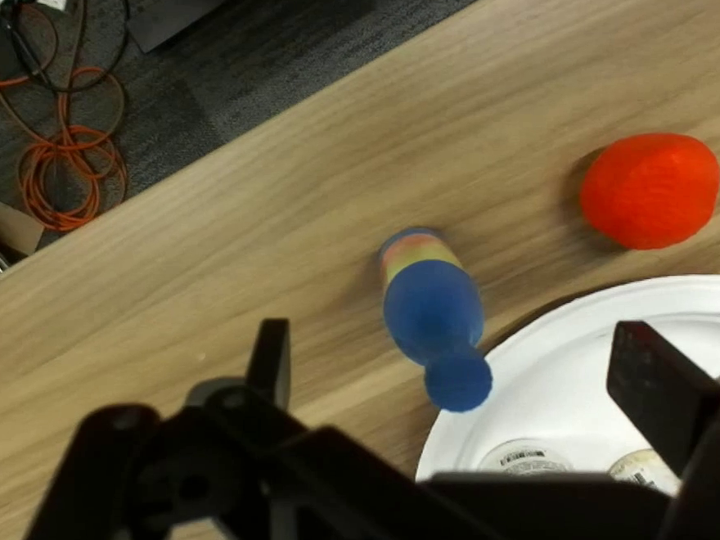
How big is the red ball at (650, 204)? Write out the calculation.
Real size ≈ 4.1 cm
Opposite edges: (650, 133), (650, 249)
Size in pixels = 249 - 133 = 116 px
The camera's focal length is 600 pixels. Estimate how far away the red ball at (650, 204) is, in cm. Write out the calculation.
Distance from the camera = focal length * real size / size in pixels = 600 * 4.1 / 116 = 21.2 cm
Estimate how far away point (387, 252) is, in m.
0.25
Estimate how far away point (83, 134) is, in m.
1.31
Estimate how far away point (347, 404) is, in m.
0.28
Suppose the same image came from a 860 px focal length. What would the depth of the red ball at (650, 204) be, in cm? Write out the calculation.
Distance from the camera = focal length * real size / size in pixels = 860 * 4.1 / 116 = 30.4 cm
